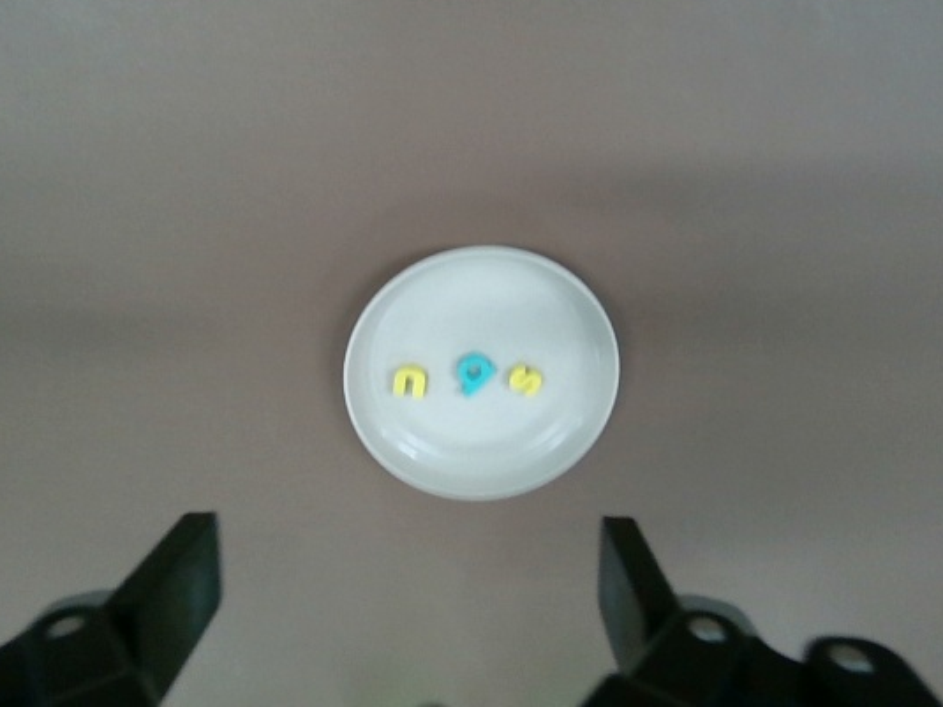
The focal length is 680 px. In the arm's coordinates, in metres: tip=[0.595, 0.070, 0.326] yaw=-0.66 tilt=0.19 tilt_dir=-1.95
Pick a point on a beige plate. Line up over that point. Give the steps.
Beige plate: at (423, 452)
Where the gripper would land: (414, 233)
Gap right in the image: about 0.002 m
Gap up in the image: about -0.169 m
Image right, in the arm's axes = (cos(yaw), sin(yaw)) = (cos(-0.66), sin(-0.66)) = (0.790, -0.613)
Image up, in the arm's axes = (-sin(yaw), cos(yaw)) = (0.613, 0.790)
Move = gap right * image right + gap up * image up = 0.002 * (0.790, -0.613) + (-0.169) * (0.613, 0.790) = (-0.102, -0.135) m
New position = tip + move = (0.595, 0.070) + (-0.102, -0.135) = (0.493, -0.065) m
Distance to move = sqrt((-0.102)^2 + (-0.135)^2) = 0.169 m
Lined up before the move (within 0.02 m)? 0.169 >= 0.02, so no
